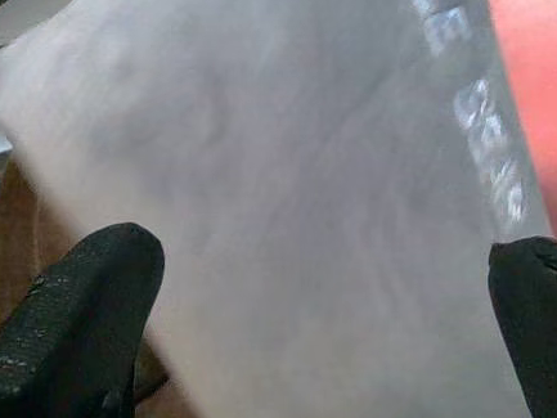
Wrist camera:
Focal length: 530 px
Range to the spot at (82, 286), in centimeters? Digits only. 7.1
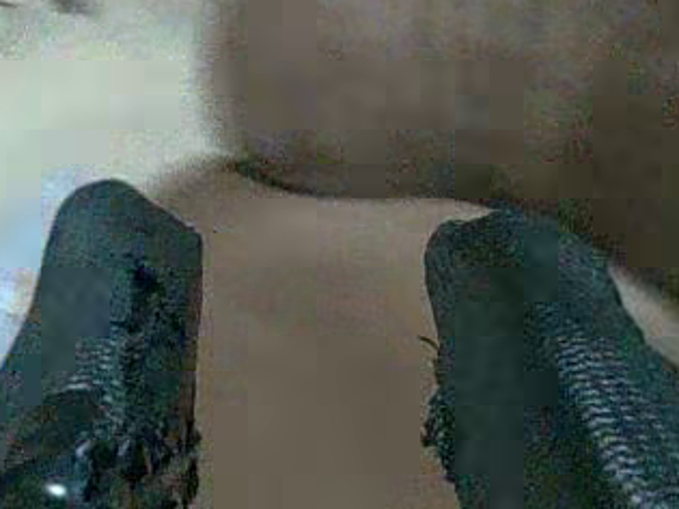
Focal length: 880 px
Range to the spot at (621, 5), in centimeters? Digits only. 70.2
